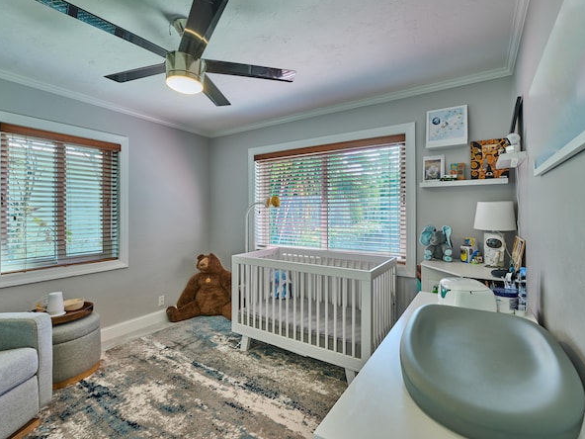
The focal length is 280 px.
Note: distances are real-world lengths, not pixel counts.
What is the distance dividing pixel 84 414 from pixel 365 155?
2.91 m

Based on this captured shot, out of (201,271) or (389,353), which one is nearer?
(389,353)

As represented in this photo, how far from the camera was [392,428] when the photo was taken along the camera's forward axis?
24.4 inches

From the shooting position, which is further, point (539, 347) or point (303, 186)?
point (303, 186)

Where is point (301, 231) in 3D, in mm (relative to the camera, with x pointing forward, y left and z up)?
(3207, -110, -142)

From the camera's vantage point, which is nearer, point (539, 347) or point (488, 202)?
point (539, 347)

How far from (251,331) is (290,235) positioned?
1219mm

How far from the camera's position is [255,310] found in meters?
2.42

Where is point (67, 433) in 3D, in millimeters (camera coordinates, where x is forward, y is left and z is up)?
(1598, 1271, -1210)

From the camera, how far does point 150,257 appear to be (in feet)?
10.5

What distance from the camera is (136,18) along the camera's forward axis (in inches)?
61.4

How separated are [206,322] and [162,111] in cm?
237

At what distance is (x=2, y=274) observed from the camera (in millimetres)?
2232

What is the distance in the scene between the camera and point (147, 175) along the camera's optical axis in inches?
125

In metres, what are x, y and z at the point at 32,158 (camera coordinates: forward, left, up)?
(2.38, 2.21, 0.52)

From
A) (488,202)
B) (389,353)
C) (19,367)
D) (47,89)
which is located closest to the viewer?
(389,353)

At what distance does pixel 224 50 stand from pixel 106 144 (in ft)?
5.70

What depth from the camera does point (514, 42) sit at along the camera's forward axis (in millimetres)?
1722

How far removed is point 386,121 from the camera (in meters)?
2.61

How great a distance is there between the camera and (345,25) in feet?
5.30

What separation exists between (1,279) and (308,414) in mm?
2537

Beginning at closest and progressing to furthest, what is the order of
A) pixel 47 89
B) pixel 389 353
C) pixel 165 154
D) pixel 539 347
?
pixel 539 347, pixel 389 353, pixel 47 89, pixel 165 154

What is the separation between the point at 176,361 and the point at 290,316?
1034 millimetres
